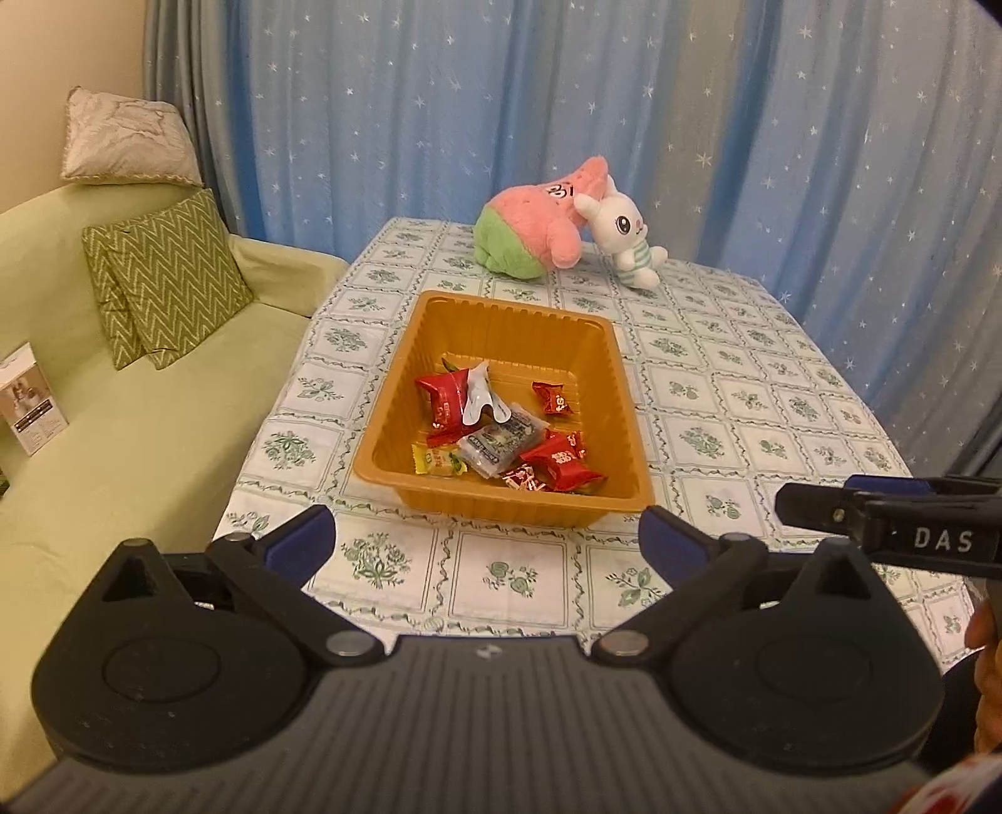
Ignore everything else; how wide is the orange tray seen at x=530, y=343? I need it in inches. ~8.4 inches.
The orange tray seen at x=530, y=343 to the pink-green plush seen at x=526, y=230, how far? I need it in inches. ~8.3 inches.
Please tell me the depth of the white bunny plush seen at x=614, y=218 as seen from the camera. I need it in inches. ~25.9 inches.
